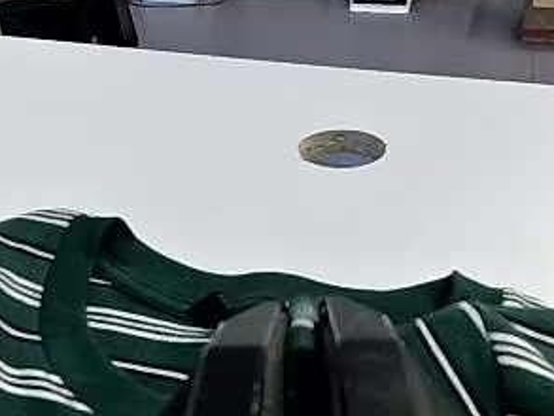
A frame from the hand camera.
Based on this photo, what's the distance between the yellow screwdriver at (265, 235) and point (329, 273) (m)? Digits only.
not in the image
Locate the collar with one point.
(131, 292)
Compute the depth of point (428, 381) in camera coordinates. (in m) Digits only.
0.072
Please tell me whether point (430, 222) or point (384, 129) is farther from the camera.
point (384, 129)
